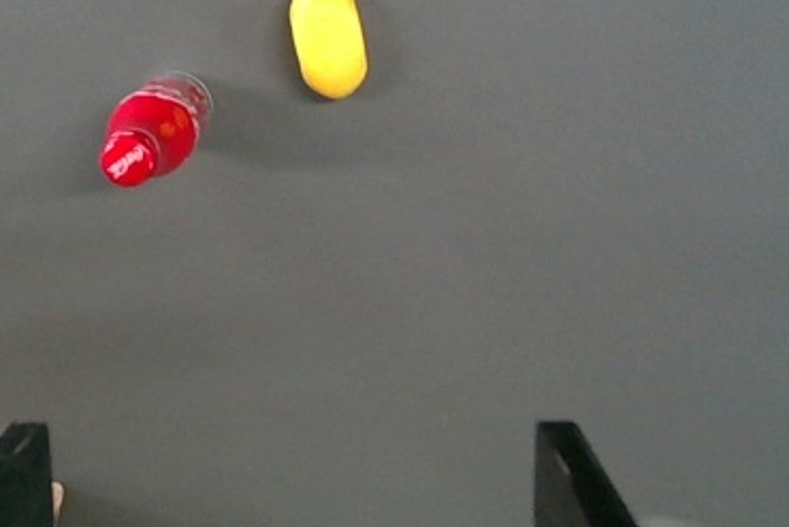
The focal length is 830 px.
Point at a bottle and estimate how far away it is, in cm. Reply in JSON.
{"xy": [158, 122], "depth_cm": 47.5}
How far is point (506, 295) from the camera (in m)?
0.647
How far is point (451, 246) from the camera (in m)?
0.635
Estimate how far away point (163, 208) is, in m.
0.610
